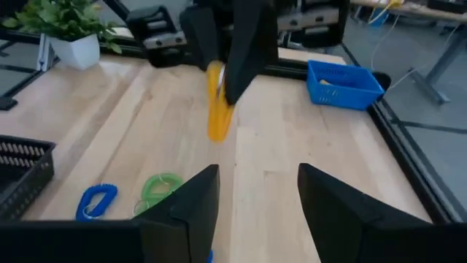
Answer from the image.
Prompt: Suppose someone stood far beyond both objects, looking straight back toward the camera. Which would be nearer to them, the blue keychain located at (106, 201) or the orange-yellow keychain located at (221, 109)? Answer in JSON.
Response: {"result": "the blue keychain"}

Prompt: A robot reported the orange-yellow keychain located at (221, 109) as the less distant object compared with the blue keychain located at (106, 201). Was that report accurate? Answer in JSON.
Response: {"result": "yes"}

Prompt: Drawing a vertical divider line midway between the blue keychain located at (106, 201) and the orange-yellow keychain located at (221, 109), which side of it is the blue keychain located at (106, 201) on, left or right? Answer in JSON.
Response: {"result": "left"}

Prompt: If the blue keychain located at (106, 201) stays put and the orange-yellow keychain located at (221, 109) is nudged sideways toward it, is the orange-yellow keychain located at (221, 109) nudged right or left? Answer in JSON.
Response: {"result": "left"}

